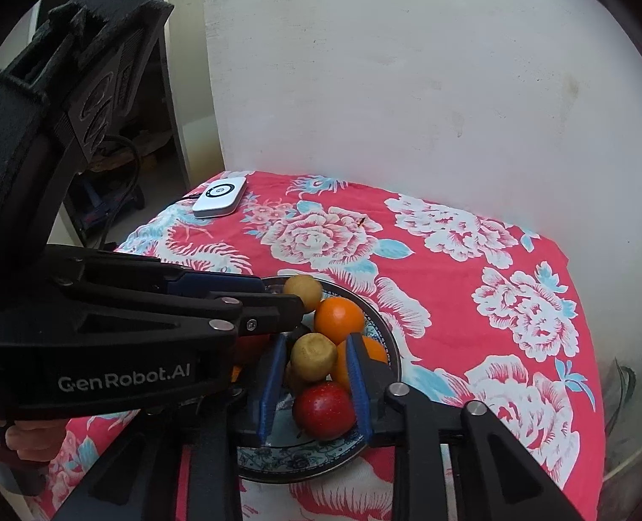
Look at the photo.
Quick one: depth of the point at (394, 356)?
14.6 cm
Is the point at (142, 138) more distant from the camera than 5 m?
No
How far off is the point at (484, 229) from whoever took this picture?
28.0 cm
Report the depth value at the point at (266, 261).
24.0 cm
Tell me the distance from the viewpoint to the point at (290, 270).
23.0 cm
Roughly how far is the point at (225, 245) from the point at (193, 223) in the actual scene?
8.2 cm
